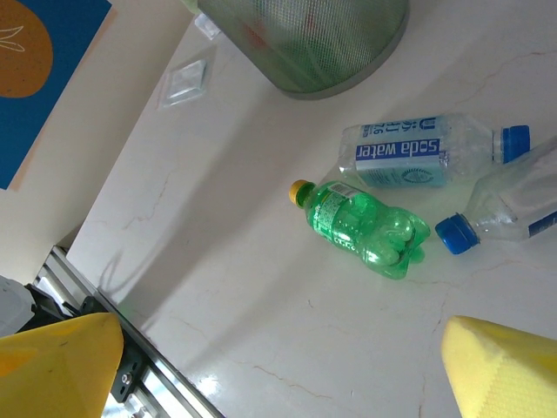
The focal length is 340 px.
Suppose the blue cap at (x=455, y=231) gets the label 'smaller item' and the green bottle at (x=385, y=235) gets 'larger item'. Is that labeling mistaken?
Answer:
no
Which of the blue cap at (x=455, y=231) or the blue-capped bottle at (x=441, y=150) could be photographed in full against the smaller backdrop?
Answer:
the blue cap
